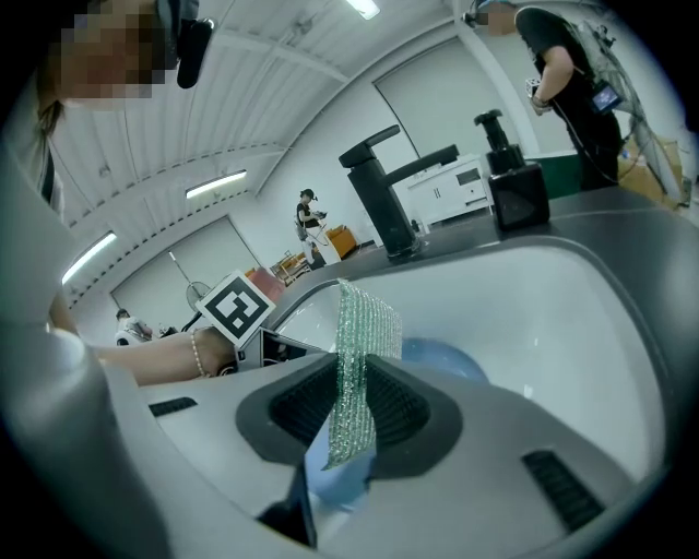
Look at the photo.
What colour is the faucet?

Black

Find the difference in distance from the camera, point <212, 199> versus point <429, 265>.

That's about 2.82 m.

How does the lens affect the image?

The wide-angle lens bends straight lines and leaves dark, rounded corners.

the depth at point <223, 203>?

Maybe 3.47 m.

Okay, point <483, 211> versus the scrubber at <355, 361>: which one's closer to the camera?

The scrubber at <355, 361> sits closer.

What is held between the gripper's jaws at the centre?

A shiny green scrubbing pad

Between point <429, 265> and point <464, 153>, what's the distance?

It's about 2.78 m.

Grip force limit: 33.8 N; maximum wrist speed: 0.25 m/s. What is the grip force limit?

The grip force limit is 33.8 N.

